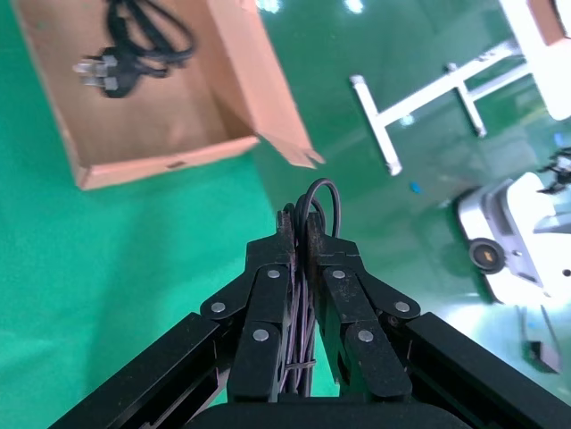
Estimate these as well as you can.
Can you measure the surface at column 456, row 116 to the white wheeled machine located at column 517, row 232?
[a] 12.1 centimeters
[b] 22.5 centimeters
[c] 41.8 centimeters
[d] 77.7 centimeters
d
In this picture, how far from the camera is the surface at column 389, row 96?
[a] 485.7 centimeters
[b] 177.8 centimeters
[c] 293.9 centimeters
b
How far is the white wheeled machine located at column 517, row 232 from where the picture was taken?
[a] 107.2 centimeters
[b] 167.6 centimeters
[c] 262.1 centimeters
b
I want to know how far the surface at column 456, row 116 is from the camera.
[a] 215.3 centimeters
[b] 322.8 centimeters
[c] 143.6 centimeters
a
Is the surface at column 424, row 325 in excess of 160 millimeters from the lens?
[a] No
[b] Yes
a
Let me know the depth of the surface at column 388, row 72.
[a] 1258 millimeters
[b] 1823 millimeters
b
